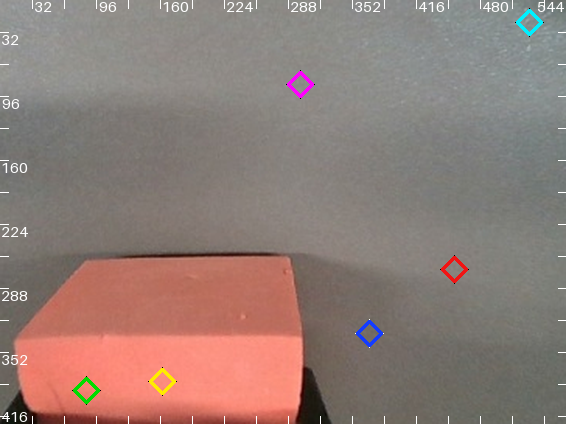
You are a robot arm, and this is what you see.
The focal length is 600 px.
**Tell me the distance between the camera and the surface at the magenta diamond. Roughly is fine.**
approximately 0.18 metres

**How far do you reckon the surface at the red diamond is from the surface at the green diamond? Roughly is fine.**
approximately 0.12 metres

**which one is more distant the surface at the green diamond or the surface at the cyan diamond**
the surface at the cyan diamond

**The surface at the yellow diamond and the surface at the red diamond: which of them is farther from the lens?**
the surface at the red diamond

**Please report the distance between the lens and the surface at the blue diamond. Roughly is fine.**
approximately 0.20 metres

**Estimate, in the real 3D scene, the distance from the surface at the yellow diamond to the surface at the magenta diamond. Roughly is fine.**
approximately 0.10 metres

